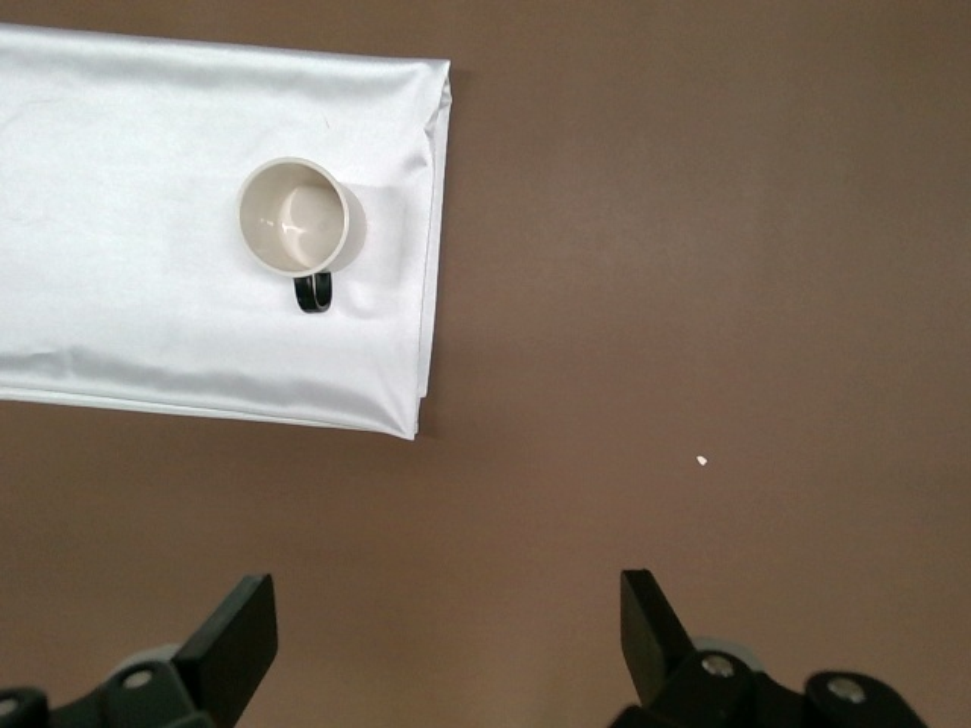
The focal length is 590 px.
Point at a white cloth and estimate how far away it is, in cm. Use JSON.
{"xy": [140, 307], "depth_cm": 56.6}
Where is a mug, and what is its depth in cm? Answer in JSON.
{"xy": [295, 208], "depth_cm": 55.5}
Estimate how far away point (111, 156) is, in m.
0.552
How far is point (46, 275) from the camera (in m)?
0.564
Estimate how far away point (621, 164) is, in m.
0.545
